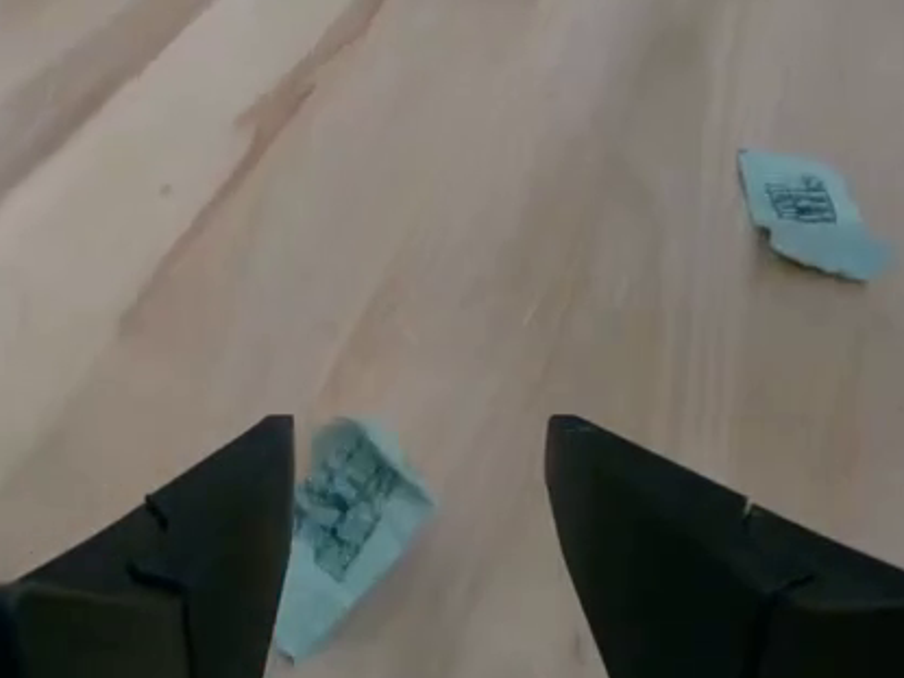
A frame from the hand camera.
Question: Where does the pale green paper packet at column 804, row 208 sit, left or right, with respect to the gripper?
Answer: right

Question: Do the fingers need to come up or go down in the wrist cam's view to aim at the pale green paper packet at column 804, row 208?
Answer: up

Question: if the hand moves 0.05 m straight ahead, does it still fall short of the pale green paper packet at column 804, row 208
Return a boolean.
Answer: true

